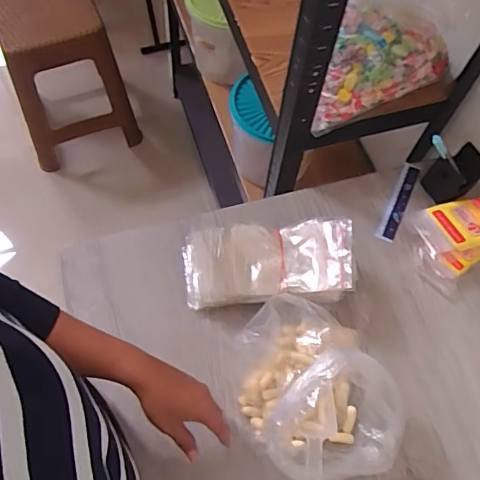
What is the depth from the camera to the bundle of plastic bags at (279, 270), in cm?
70.2
